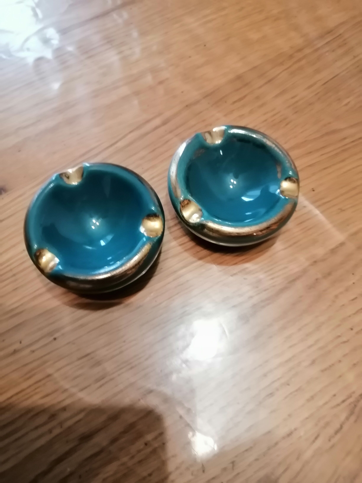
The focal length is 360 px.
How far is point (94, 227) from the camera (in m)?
0.224
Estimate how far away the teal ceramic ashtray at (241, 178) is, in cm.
25.6
